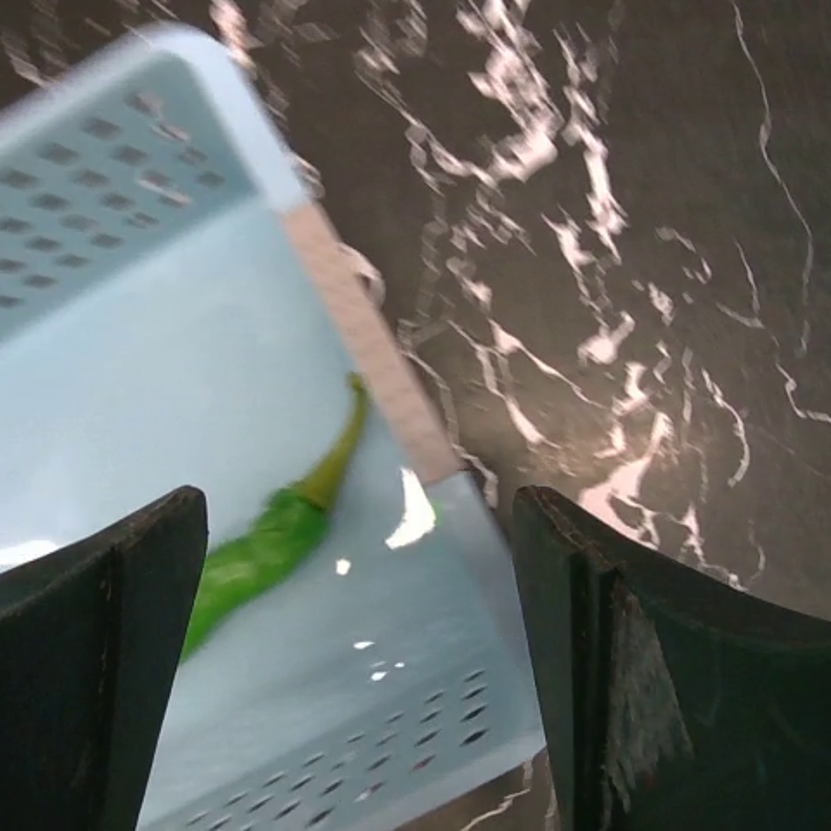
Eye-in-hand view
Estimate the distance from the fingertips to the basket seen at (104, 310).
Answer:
17.0 centimeters, roughly.
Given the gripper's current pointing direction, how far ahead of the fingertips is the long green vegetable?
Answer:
2.8 centimeters more.
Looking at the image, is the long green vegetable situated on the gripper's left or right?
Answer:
It's left for the long green vegetable.
